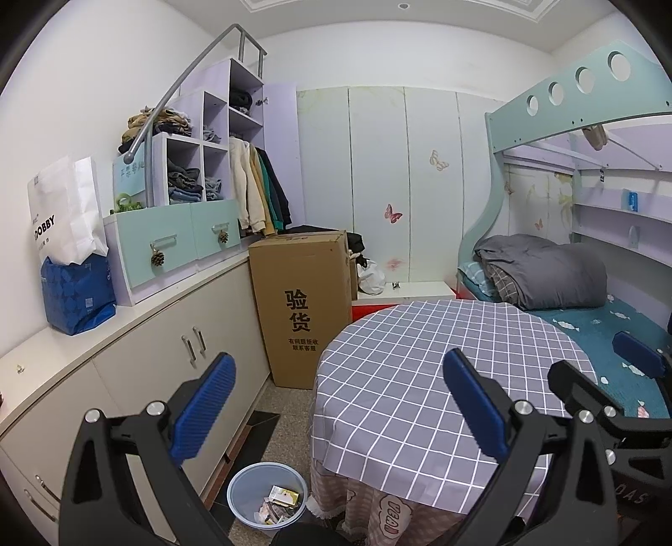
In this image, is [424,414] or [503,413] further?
[424,414]

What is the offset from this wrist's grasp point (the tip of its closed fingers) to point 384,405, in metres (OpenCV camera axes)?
(0.071, 0.153, 0.219)

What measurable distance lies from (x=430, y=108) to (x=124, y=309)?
6.771 ft

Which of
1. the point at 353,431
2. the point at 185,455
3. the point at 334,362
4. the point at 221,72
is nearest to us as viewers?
the point at 185,455

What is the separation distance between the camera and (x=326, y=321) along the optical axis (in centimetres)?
124.7

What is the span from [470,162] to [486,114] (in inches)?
17.41

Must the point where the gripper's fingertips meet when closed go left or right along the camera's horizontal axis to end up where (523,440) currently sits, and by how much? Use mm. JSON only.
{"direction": "right", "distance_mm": 53}

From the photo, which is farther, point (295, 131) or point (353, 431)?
point (295, 131)

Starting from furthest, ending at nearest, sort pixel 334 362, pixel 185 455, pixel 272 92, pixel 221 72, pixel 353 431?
pixel 272 92
pixel 221 72
pixel 334 362
pixel 353 431
pixel 185 455

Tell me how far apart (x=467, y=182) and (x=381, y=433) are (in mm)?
1813

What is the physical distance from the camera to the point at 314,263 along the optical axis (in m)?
1.156

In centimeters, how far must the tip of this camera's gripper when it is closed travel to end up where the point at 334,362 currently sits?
36.0

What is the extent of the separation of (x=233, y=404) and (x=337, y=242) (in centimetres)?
86.6

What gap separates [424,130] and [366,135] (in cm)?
41.8

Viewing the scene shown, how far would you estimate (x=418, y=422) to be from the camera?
0.307 metres

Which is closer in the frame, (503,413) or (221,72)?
(503,413)

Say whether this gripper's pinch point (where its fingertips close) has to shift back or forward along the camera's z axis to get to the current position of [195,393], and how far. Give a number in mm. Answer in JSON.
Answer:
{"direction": "back", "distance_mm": 56}

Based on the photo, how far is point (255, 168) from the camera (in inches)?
51.51

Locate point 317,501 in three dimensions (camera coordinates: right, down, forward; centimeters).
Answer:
(-4.3, 48.3, 40.9)

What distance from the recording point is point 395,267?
73.23 inches

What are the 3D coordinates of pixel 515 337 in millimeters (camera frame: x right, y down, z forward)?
(395, 127, 465)

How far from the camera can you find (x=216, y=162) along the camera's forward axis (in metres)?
1.184

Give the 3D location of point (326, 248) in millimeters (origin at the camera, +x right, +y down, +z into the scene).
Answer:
(-47, -138, 1129)

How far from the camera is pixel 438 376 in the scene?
397 mm

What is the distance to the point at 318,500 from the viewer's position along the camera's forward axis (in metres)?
0.402

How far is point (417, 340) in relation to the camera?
0.520 meters

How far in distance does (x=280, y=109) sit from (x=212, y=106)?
23.46 inches
